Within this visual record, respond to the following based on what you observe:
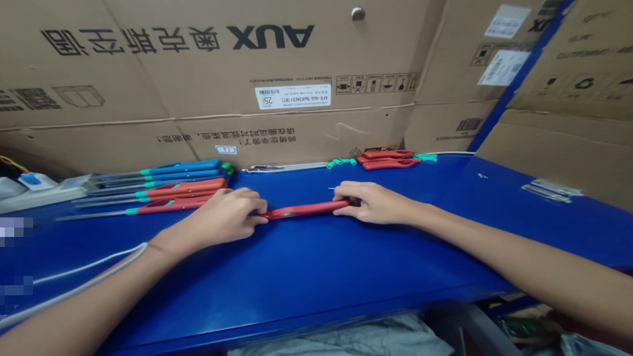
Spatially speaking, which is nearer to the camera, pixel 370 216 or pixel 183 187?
pixel 370 216

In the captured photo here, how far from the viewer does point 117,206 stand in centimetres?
35.5

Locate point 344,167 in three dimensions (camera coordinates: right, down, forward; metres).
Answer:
(0.073, -0.034, 0.489)

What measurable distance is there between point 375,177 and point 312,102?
27.2 cm

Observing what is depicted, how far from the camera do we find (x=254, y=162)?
46.7 cm

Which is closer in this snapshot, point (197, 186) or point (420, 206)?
point (420, 206)

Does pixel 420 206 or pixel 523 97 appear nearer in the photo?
pixel 420 206

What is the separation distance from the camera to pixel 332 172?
0.482 m

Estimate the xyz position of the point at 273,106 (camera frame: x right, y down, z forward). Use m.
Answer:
(-0.086, -0.187, 0.379)

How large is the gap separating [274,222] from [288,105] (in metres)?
0.297

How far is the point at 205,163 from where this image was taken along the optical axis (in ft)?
1.236

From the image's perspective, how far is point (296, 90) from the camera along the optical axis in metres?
0.365

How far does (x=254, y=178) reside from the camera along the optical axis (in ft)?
1.519

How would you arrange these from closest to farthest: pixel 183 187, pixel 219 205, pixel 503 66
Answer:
pixel 219 205 < pixel 183 187 < pixel 503 66

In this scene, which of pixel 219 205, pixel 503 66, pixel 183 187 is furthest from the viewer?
pixel 503 66

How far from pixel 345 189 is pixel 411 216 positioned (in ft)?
0.316

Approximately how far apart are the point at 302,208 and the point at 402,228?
0.163 meters

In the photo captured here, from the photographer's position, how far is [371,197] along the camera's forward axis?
257 millimetres

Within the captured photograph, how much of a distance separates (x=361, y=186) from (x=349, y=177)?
0.211 metres

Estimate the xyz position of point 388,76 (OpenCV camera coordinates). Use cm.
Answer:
(13.7, -25.6, 37.6)

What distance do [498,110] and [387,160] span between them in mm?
310

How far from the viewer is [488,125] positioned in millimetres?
512

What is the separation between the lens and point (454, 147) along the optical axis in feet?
1.859
